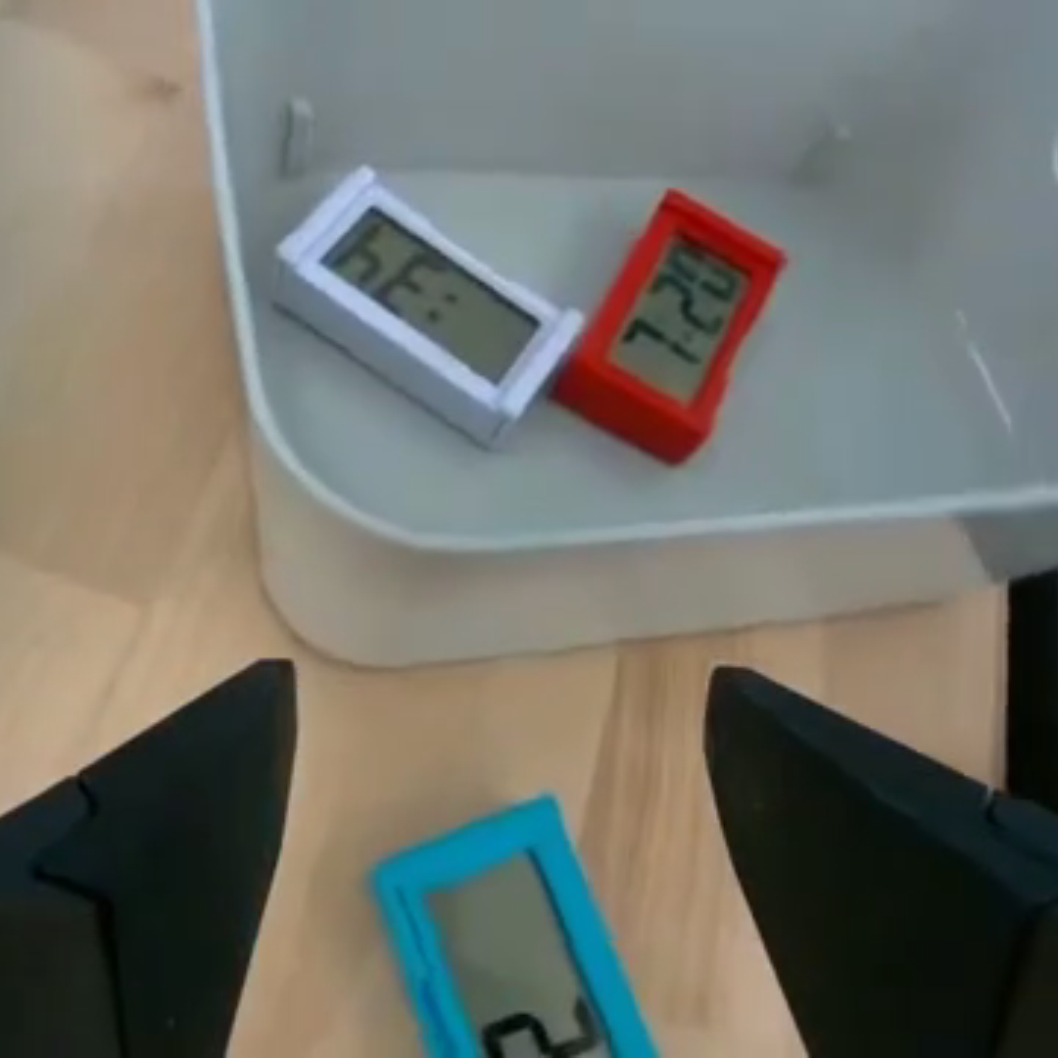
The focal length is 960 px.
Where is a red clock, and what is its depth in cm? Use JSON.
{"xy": [671, 304], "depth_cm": 22.5}
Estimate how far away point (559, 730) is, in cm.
19.3
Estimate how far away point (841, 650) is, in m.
0.215
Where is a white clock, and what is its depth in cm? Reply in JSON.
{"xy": [427, 283], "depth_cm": 21.1}
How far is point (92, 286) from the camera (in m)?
0.211
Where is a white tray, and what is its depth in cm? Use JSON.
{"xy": [988, 442], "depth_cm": 23.6}
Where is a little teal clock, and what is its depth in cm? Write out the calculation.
Position in the image: (509, 965)
Edges: (409, 998), (604, 923)
Apparent size = √((604 − 409)² + (998 − 923)²) = 209 px
Physical size ≈ 3.6 cm
Depth = focal length × physical size / apparent size = 960 × 3.6 / 209 = 16.5 cm
